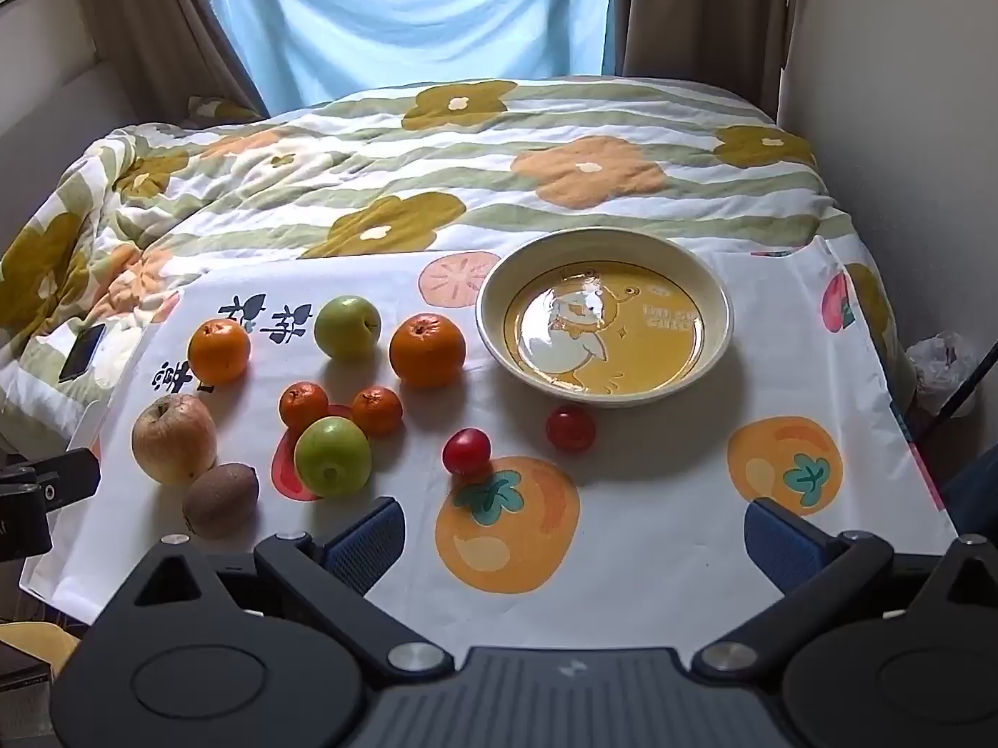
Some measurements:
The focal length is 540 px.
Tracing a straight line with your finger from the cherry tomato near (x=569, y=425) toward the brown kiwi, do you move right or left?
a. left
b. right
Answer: a
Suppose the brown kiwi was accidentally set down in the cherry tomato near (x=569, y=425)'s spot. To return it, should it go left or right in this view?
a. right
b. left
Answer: b
